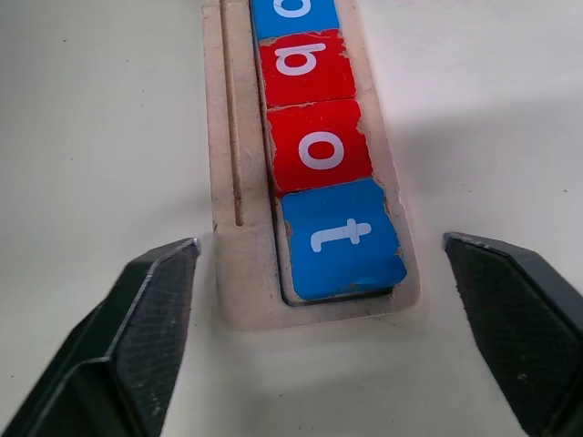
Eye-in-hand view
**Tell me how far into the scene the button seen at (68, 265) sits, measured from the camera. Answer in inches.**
This photo doesn't show any button.

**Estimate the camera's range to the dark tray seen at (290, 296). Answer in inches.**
There isn't a dark tray in this view.

**Where in the image do you see the tray, and how far from the camera (in inches)?**
(239, 274), 4.1 inches

